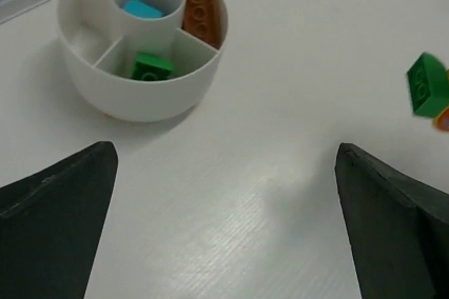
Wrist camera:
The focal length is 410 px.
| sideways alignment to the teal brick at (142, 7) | Left by 8 centimetres. |
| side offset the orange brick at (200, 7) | Left by 3 centimetres. |
